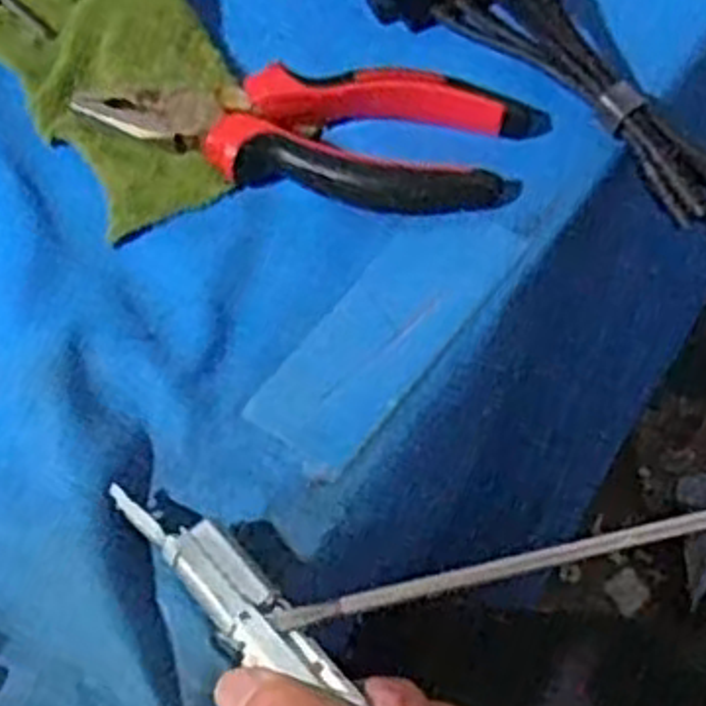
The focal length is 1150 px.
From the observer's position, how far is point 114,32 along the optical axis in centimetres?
46.0

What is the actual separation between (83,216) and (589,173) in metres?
0.187

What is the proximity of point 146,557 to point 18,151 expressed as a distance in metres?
0.175

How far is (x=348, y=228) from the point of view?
419mm

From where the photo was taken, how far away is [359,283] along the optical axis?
1.343 ft

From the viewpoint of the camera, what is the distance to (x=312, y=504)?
367mm

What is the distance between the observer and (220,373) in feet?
1.289

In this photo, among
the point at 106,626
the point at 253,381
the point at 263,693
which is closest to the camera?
the point at 263,693

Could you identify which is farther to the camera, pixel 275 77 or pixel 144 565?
pixel 275 77

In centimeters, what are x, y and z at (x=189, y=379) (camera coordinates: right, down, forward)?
(-5.5, 0.9, 38.8)

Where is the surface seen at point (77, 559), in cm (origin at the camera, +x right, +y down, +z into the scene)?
(-8.4, 6.3, 35.5)

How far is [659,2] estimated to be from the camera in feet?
1.521

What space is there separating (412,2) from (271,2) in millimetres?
62

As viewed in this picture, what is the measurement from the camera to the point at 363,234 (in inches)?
16.44

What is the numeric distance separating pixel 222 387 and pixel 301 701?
117 millimetres

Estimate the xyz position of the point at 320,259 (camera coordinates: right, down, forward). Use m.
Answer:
(-0.012, -0.033, 0.415)

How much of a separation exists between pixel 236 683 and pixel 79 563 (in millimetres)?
67

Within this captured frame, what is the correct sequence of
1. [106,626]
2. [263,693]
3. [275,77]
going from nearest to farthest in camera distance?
[263,693], [106,626], [275,77]

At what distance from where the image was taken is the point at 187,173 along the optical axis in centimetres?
42.9

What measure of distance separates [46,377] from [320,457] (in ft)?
0.313

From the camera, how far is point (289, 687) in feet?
1.040

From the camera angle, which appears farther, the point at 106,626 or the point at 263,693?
the point at 106,626

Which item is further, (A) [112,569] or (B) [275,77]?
(B) [275,77]
